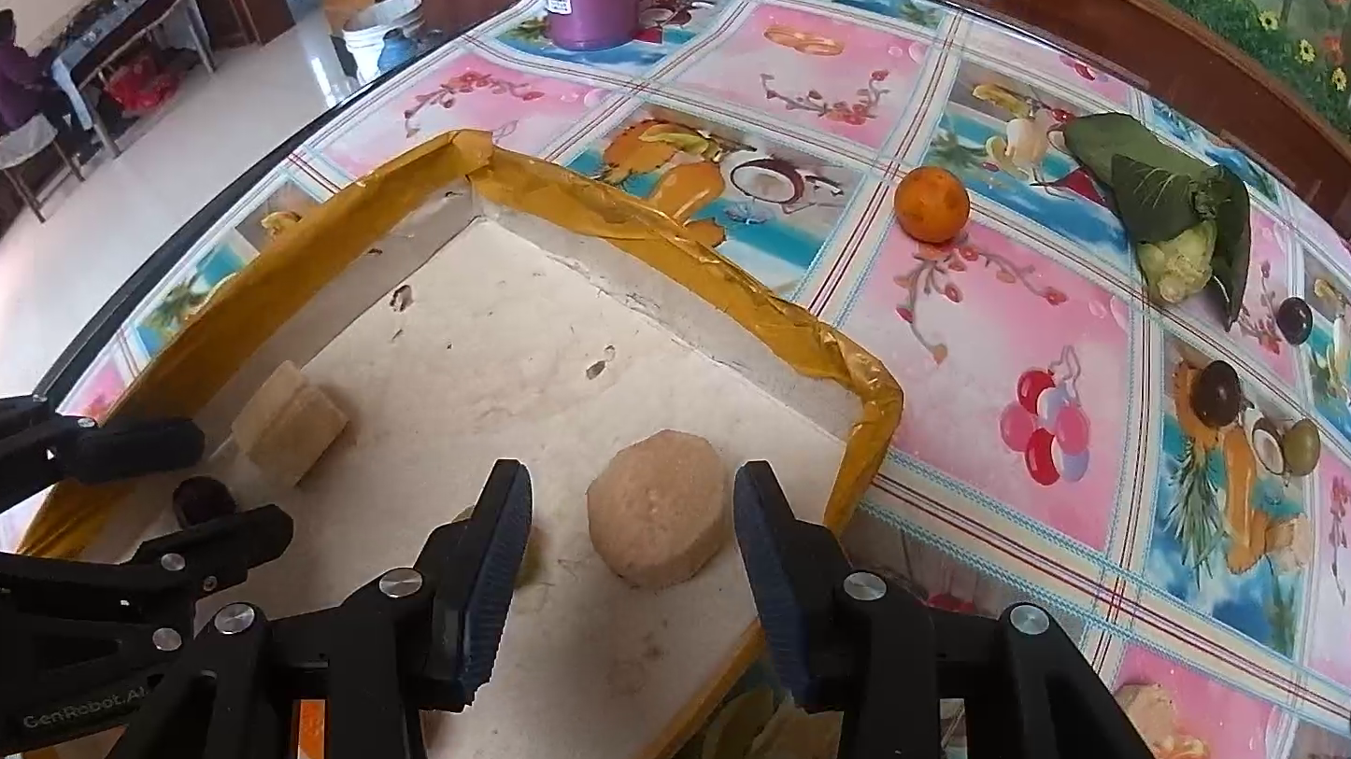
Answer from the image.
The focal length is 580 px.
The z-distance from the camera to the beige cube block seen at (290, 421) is 158 millimetres.
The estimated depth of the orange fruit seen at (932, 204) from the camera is 199 millimetres.
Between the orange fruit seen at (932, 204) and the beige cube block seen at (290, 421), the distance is 243 millimetres.
